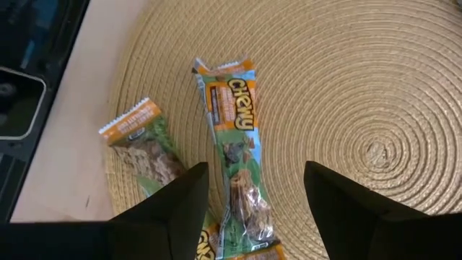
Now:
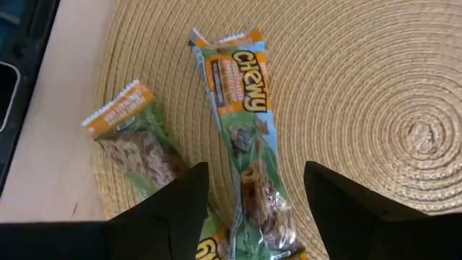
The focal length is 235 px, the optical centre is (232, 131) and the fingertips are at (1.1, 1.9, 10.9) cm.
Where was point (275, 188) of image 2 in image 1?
[257, 191]
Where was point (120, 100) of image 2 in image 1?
[132, 113]
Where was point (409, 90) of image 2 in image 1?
[370, 116]
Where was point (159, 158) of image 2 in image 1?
[164, 164]
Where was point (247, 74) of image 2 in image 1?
[239, 98]
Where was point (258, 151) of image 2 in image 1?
[245, 162]
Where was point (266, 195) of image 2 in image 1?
[250, 197]
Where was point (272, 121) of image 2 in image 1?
[258, 137]
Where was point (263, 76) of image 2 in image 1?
[252, 100]
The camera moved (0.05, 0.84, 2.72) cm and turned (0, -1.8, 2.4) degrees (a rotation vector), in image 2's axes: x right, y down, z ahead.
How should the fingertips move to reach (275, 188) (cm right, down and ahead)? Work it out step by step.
Match in image 1: (257, 191)
Lens distortion: small
Without the rotation = (257, 191) rotated by (0, 1.8, -2.4) degrees = (267, 190)
Shift in x = 267 − 275 = -8 px, too small to triangulate
Depth by eye ≈ 11.1 cm
Right of the camera = (x − centre x) × depth ÷ focal length = (275 − 232) × 11.1 ÷ 235 = 2.0 cm
Down from the camera = (y − centre y) × depth ÷ focal length = (188 − 131) × 11.1 ÷ 235 = 2.7 cm
Offset = (right, down, depth) − fingertips = (2.0, 2.7, 11.1) − (1.1, 1.9, 10.9) = (0.9, 0.8, 0.2) cm
Between the fingers? yes
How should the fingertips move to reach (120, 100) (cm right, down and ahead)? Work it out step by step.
Match in image 1: (132, 113)
Lens distortion: small
Without the rotation = (132, 113) rotated by (0, 1.8, -2.4) degrees = (140, 117)
Shift in x = 140 − 120 = 20 px
Pixels from centre = 140 − 232 = -92 px
Depth = (focal length × move right − pixels from centre × move ahead) ÷ shift = (235 × 0.05 − (-92) × 2.72) ÷ 20 = (11.75 − (-250.24)) ÷ 20 = 261.99 ÷ 20 = 13.1 cm
Right of the camera = (x − centre x) × depth ÷ focal length = (120 − 232) × 13.1 ÷ 235 = -6.2 cm
Down from the camera = (y − centre y) × depth ÷ focal length = (100 − 131) × 13.1 ÷ 235 = -1.7 cm
Offset = (right, down, depth) − fingertips = (-6.2, -1.7, 13.1) − (1.1, 1.9, 10.9) = (-7.3, -3.6, 2.2) cm
Between the fingers? no
